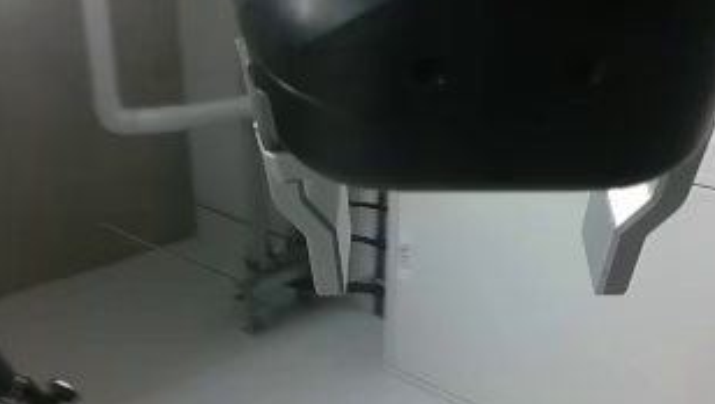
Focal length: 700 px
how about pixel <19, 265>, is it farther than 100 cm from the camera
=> Yes
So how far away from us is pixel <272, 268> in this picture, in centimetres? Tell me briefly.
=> The distance from the camera to pixel <272, 268> is 201.2 cm.
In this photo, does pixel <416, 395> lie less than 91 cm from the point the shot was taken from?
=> No
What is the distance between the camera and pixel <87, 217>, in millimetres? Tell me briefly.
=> From the viewpoint of this photo, pixel <87, 217> is 2341 mm away.
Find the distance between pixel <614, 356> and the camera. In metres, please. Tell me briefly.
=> Measured from the camera, pixel <614, 356> is 1.398 m away.
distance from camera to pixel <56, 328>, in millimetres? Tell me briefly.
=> The depth of pixel <56, 328> is 2039 mm.
